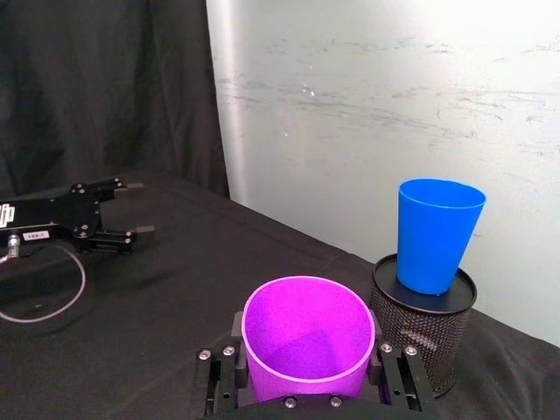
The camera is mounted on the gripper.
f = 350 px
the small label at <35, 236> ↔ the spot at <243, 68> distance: 74.9 cm
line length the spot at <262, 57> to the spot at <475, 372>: 82.4 cm
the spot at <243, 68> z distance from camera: 94.8 cm
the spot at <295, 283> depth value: 15.9 cm
